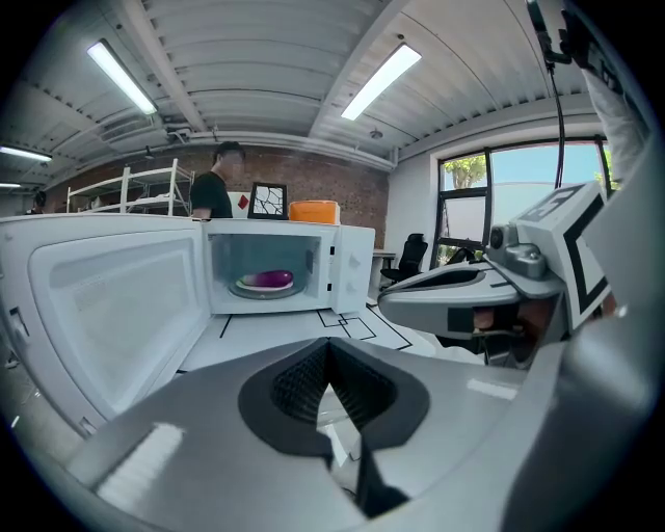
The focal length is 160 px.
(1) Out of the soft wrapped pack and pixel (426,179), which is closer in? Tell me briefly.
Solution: This image doesn't seem to have a soft wrapped pack in it.
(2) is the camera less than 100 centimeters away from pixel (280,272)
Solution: Yep.
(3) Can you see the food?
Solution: Yep.
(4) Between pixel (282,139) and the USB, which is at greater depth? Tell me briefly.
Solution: I don't see any USB in this image.
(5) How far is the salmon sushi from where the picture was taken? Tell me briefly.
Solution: I can't see the salmon sushi here.
